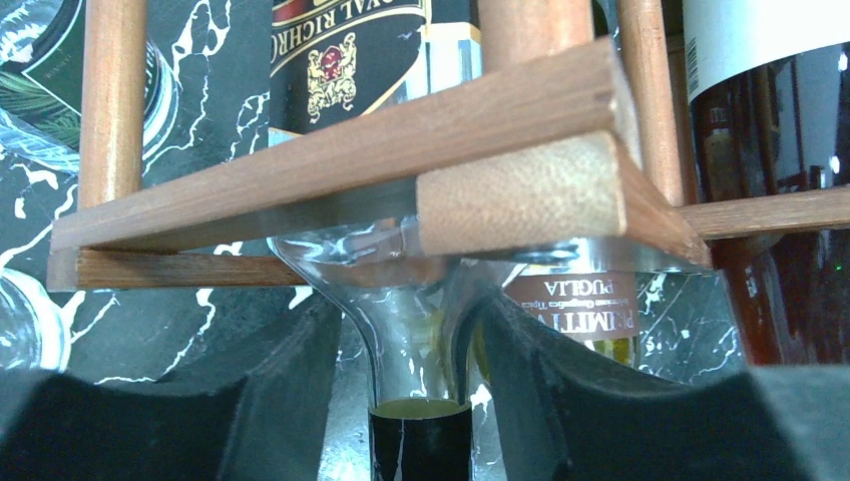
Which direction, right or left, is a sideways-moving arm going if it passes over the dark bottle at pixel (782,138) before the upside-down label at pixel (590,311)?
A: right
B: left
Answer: B
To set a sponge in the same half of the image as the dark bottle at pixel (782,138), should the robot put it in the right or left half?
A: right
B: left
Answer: A
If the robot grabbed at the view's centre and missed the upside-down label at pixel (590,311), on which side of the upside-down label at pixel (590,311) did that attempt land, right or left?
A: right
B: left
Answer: B
